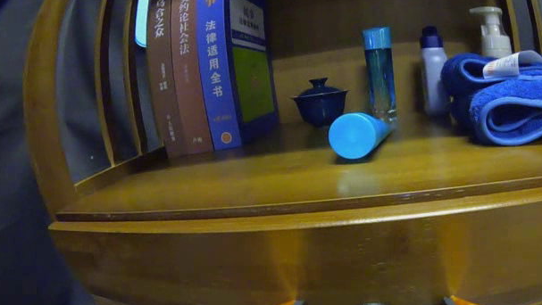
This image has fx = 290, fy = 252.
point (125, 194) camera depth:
0.219 m
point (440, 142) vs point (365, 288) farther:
Point (440, 142)
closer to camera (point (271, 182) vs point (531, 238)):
Point (531, 238)
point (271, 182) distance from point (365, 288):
0.087 m
